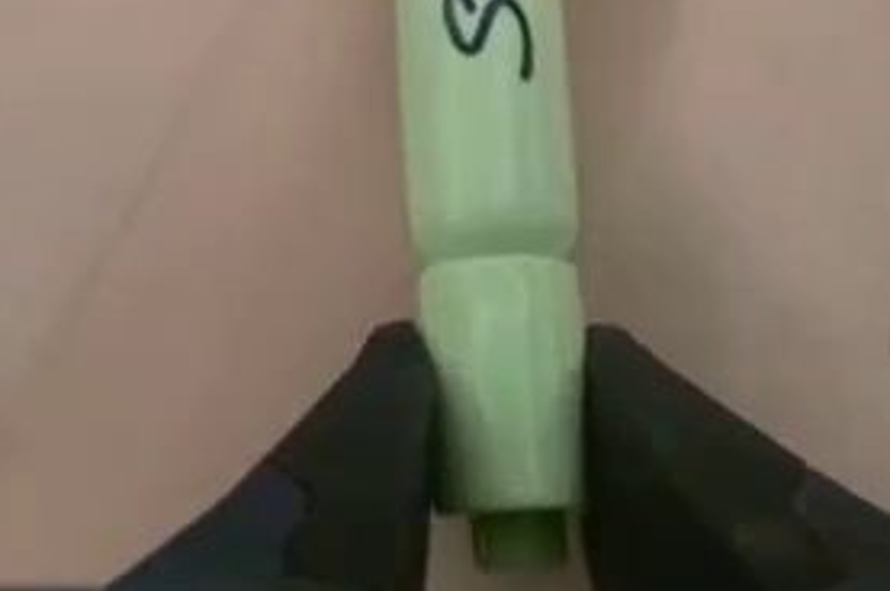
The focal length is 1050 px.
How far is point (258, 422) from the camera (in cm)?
11.2
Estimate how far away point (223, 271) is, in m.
0.116
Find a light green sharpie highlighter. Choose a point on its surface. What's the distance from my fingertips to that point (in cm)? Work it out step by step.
Where the fingertips would meet: at (499, 409), depth: about 10.9 cm
Light green sharpie highlighter: at (486, 36), depth: about 10.3 cm
Ahead = object depth - fingertip depth = 10.3 - 10.9 = -0.6 cm
Right of the fingertips: about -0.2 cm
Down from the fingertips: about -3.8 cm
Distance = sqrt(ahead^2 + right^2 + down^2) = sqrt((-0.6)^2 + (-0.2)^2 + (-3.8)^2) = 3.9 cm
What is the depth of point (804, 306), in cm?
10.8
